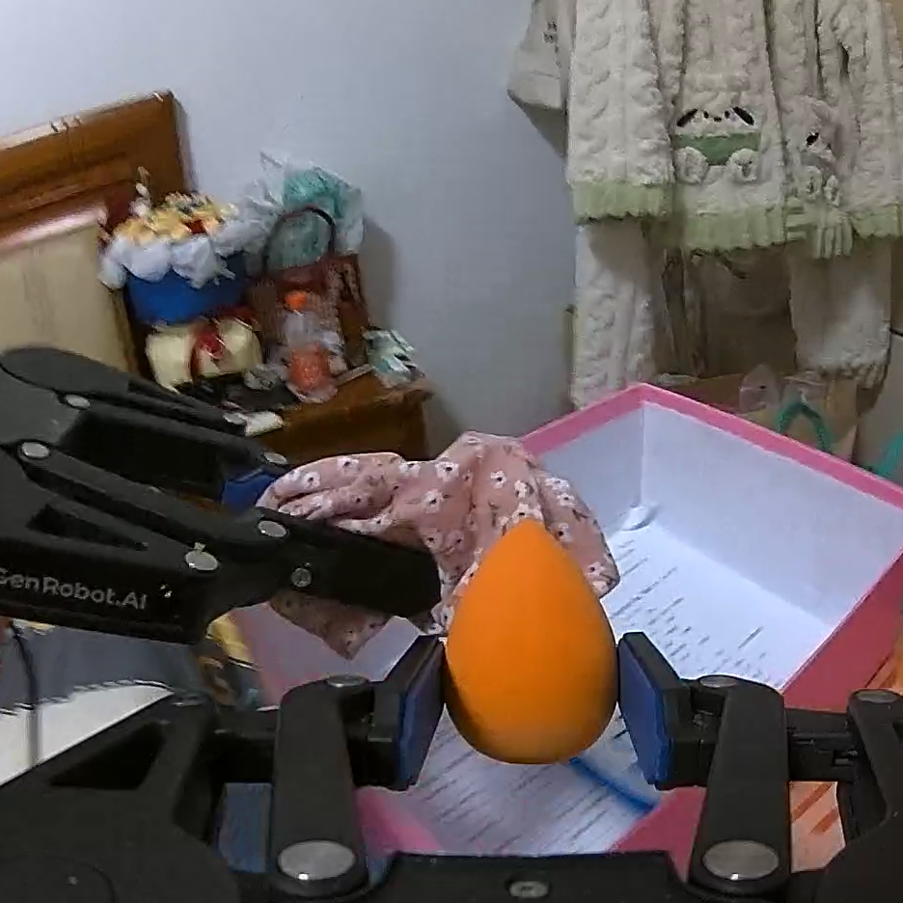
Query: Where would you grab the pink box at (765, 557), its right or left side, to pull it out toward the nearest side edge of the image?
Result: Right.
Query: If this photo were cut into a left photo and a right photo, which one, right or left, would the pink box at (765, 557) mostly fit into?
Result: Right.
